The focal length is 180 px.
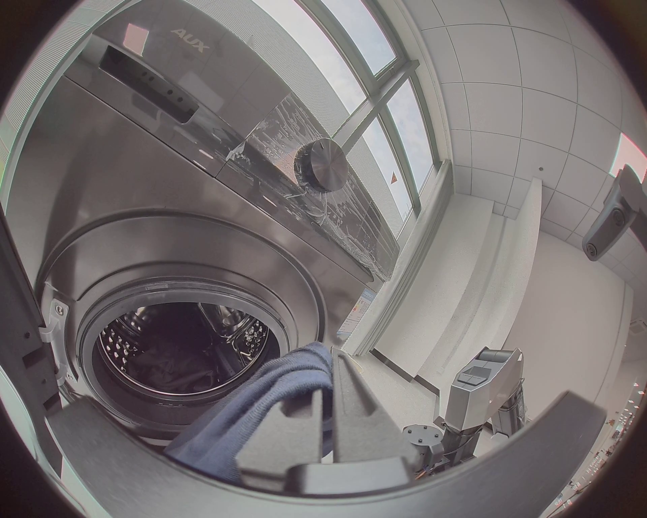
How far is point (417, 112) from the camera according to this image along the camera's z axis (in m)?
1.324

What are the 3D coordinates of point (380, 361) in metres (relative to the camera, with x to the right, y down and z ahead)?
(0.802, 1.430, 2.164)

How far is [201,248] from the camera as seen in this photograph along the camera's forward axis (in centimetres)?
14.5

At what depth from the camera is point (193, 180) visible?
114mm

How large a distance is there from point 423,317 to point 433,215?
134.4 centimetres

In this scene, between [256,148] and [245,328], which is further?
[245,328]

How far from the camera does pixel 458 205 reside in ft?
7.278

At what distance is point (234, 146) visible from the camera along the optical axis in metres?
0.119

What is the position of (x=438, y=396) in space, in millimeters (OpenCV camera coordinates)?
(1524, 1818, 1662)

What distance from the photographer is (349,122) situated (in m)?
1.001

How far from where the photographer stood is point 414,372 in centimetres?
188.5

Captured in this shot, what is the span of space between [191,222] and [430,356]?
2.782 metres

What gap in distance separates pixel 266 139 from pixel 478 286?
9.150 ft

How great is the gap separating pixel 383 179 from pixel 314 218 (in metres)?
1.554

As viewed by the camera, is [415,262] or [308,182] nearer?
[308,182]

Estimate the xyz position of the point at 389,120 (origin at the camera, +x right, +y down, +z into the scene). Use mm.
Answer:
(534, -1116, 1132)

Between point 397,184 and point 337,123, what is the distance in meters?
0.922

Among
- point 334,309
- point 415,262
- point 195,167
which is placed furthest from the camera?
point 415,262

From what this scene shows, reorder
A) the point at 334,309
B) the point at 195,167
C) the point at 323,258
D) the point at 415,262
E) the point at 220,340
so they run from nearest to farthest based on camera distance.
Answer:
1. the point at 195,167
2. the point at 323,258
3. the point at 334,309
4. the point at 220,340
5. the point at 415,262

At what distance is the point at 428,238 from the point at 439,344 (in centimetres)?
144.4

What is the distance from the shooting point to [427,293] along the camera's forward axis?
7.090 ft

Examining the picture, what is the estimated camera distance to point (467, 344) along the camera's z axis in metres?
1.739

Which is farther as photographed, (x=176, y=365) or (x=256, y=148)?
(x=176, y=365)
